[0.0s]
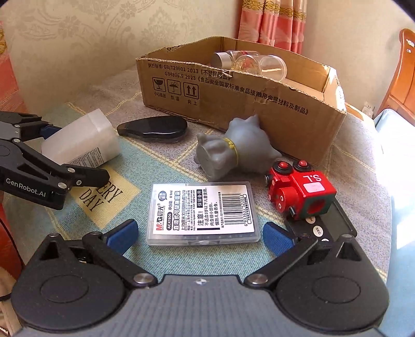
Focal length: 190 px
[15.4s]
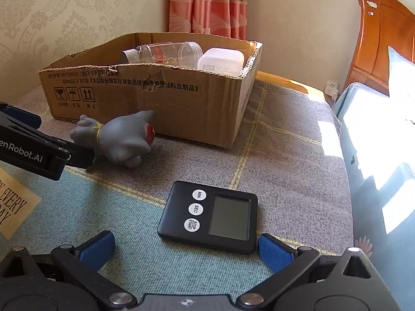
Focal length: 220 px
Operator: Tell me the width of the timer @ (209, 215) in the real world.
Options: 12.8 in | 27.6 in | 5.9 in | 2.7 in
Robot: 2.7 in
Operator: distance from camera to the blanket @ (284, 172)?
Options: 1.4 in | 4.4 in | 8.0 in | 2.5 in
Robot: 8.0 in
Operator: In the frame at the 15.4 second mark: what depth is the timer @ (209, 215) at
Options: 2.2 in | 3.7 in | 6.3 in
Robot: 6.3 in
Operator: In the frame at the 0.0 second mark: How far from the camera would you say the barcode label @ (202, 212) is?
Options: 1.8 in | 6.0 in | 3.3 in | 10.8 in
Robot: 6.0 in
